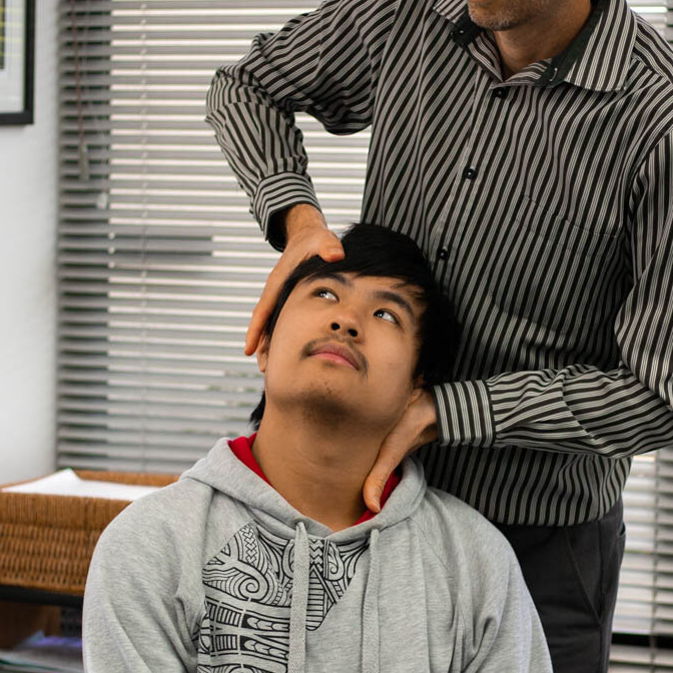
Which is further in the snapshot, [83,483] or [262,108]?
[83,483]

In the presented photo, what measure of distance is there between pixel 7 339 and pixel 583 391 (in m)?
1.52

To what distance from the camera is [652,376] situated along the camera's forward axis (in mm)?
1577

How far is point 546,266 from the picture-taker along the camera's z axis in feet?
5.52

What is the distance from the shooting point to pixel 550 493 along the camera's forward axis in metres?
1.75

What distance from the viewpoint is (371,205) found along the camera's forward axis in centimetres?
184

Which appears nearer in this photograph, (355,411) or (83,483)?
(355,411)

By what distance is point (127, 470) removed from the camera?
2.94 metres

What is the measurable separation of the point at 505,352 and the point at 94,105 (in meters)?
1.49

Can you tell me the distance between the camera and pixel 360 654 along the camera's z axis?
1.56 m

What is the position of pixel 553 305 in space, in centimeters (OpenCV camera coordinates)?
(27, -4, 170)

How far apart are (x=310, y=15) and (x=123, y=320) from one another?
3.86ft

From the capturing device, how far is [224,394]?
112 inches

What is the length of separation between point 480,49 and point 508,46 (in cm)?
4

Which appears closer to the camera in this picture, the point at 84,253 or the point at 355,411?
the point at 355,411

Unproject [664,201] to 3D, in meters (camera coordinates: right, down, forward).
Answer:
(0.39, -0.16, 1.59)

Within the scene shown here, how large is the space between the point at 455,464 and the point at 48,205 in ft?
4.67

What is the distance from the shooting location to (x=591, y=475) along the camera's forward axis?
1762 mm

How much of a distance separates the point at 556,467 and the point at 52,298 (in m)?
1.49

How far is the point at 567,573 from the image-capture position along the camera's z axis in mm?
1785

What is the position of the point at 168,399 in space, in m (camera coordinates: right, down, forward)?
(-0.35, 0.13, 2.88)
